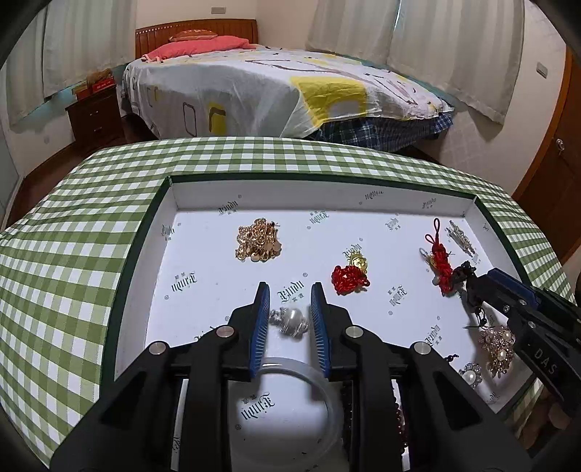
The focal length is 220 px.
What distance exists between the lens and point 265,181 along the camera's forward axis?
0.560 ft

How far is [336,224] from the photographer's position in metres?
0.184

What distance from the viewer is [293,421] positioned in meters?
0.086

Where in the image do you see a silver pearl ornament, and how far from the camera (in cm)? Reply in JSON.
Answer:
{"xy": [291, 321], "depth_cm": 12.4}

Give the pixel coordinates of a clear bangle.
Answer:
(327, 392)

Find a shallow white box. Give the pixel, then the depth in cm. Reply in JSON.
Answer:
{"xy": [203, 192], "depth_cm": 16.9}

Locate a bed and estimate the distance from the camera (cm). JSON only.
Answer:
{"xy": [272, 84], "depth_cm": 31.4}

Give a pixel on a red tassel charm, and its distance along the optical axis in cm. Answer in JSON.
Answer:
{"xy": [441, 261], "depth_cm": 15.5}

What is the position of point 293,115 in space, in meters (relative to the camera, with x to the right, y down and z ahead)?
(0.005, -0.185, 0.314)

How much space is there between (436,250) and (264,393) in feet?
0.541

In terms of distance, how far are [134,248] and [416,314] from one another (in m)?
0.191

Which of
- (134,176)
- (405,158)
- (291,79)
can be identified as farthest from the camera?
(405,158)

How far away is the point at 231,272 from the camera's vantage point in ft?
0.473

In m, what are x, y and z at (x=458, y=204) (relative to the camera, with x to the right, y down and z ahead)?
(0.195, -0.035, 0.205)

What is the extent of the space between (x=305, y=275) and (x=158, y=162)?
257mm

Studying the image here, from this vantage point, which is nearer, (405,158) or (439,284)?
(439,284)

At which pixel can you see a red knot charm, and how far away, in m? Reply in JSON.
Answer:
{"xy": [349, 278], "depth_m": 0.142}

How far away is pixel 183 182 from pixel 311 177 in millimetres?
102

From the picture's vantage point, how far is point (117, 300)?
87mm

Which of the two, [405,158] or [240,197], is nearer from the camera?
[240,197]

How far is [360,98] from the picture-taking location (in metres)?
0.401

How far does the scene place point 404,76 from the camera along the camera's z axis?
1120 mm

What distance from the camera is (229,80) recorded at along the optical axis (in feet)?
1.231
